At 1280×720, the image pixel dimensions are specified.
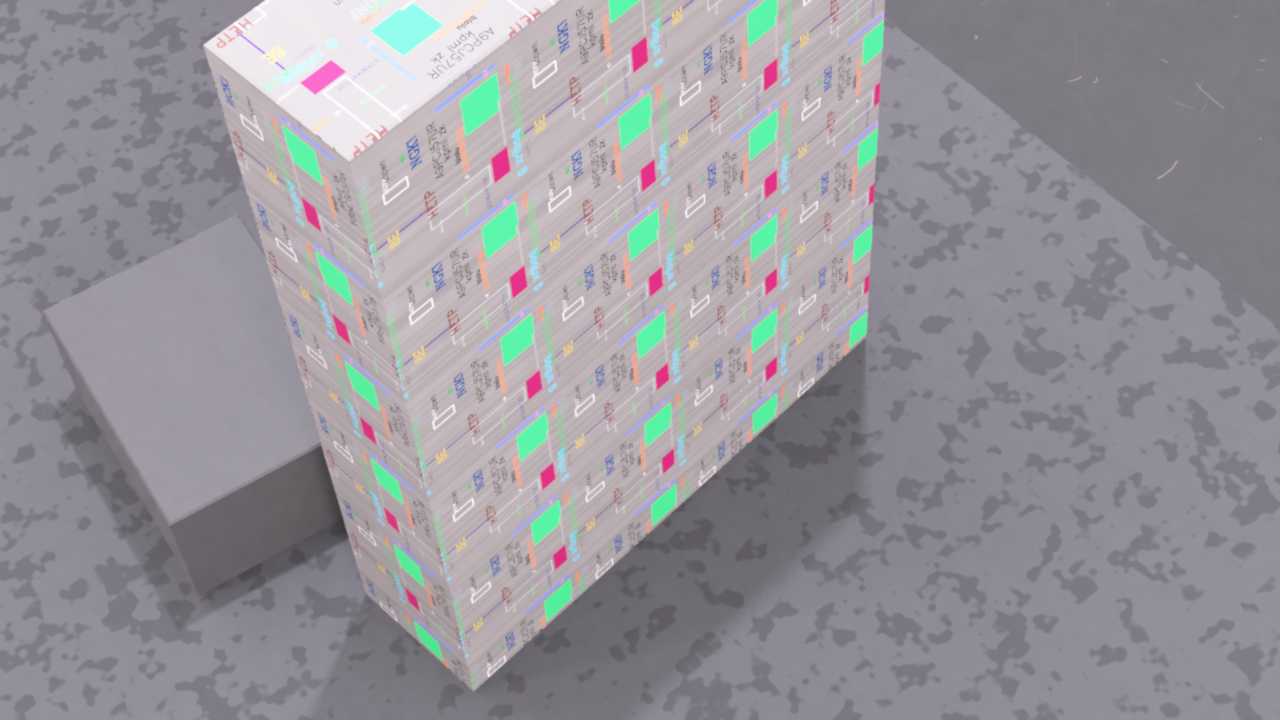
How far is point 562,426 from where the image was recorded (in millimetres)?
739

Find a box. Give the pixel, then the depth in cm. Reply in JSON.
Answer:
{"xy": [202, 401], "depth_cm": 81.9}

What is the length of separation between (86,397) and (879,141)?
322 millimetres

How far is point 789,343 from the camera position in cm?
83.2

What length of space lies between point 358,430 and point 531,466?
0.197 feet

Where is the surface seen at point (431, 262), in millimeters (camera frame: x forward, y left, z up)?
(625, 55, 26)

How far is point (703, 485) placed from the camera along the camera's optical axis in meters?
0.85

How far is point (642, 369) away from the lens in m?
0.76

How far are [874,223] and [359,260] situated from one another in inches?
13.55

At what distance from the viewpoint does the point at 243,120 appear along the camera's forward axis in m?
0.61

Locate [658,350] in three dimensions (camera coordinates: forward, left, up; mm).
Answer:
(758, -6, 3)

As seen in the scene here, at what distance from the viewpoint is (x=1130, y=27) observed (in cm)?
182.0

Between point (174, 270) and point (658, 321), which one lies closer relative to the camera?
point (658, 321)

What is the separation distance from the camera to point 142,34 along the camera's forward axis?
987mm

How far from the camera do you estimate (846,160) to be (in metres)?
0.78

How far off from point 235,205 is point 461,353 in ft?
0.97

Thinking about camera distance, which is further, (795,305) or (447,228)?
(795,305)

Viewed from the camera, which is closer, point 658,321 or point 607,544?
point 658,321
